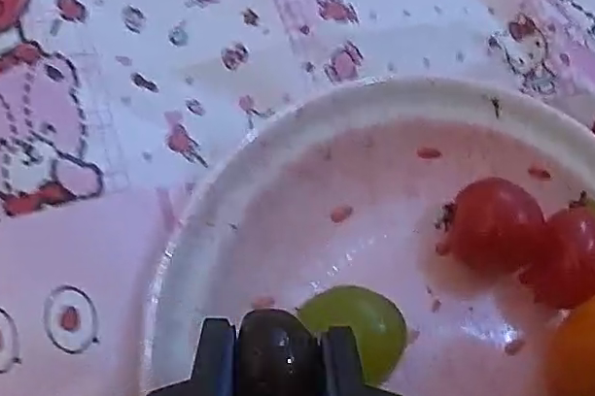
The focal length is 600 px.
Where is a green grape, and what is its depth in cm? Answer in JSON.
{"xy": [375, 320], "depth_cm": 16.1}
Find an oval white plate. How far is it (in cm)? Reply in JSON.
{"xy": [337, 193], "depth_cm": 19.8}
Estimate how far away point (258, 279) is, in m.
0.18
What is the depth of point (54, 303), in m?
0.16
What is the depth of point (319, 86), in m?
0.21
